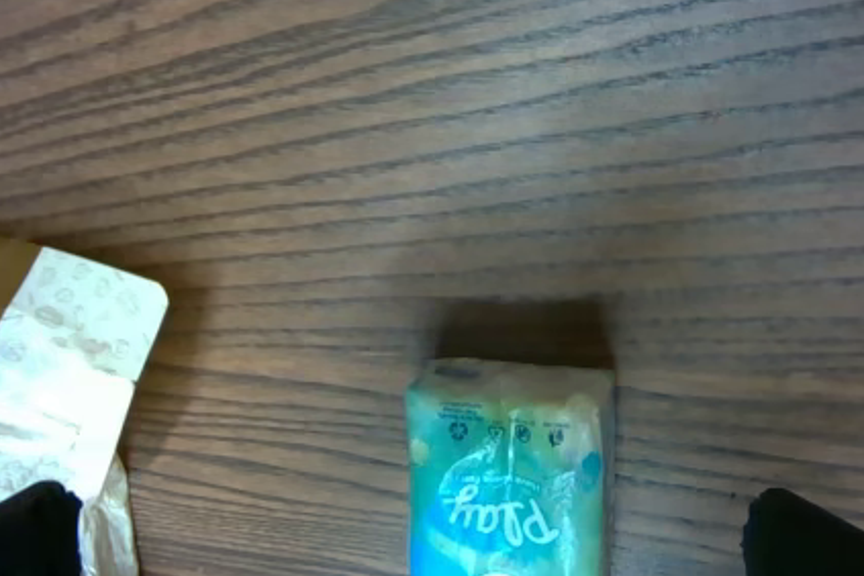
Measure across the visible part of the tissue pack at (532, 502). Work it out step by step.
Real size ≈ 4.7 cm
Endpoints: (409, 502), (607, 502)
Size in pixels = 607 - 409 = 198 px
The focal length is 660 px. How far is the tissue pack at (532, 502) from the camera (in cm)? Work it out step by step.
Distance from the camera = focal length · real size / size in pixels = 660 · 4.7 / 198 = 15.7 cm
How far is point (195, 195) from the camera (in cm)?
20.6
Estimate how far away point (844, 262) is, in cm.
16.0
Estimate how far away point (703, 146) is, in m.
0.165
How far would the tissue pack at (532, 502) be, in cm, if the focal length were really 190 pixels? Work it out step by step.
Distance from the camera = focal length · real size / size in pixels = 190 · 4.7 / 198 = 4.5 cm
